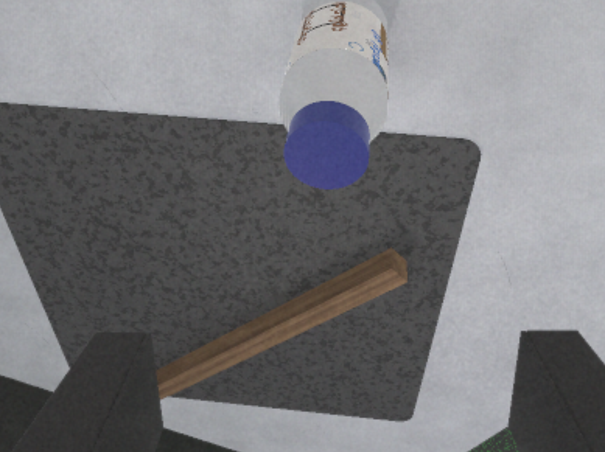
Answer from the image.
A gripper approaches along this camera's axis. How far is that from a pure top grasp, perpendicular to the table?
45 degrees

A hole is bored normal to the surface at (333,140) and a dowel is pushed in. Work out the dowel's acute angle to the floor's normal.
0 degrees

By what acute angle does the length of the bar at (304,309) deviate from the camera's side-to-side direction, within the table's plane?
43 degrees

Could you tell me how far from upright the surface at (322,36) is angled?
0 degrees

